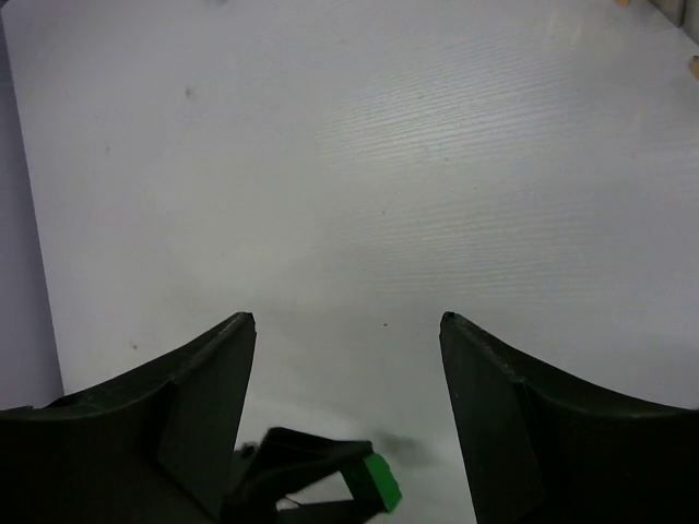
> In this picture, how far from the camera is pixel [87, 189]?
24.5 inches
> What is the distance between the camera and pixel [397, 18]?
12.3 inches
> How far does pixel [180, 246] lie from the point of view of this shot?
19.8 inches
